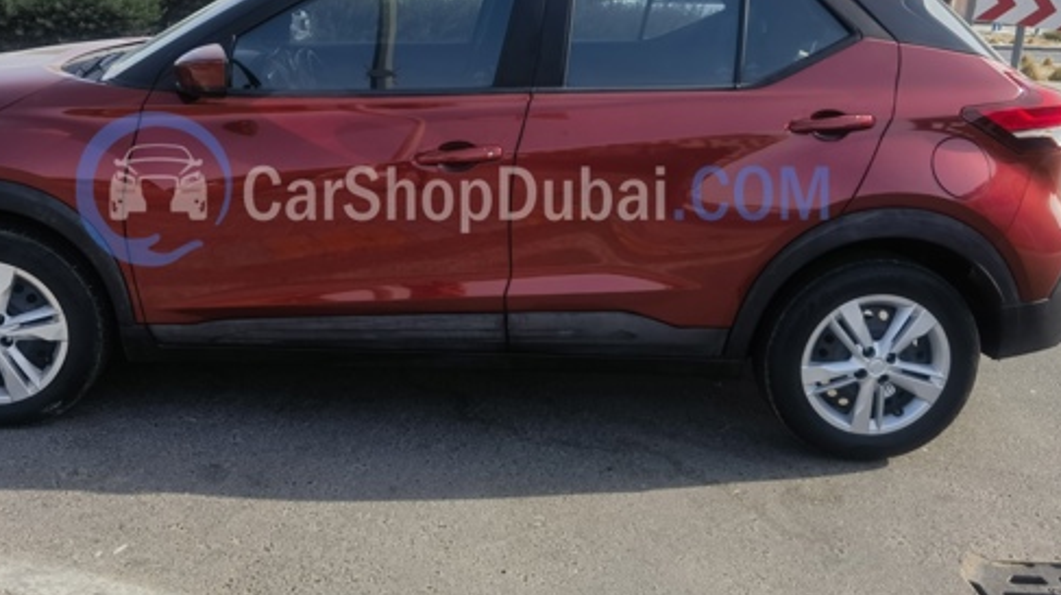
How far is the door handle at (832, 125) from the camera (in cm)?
286.3
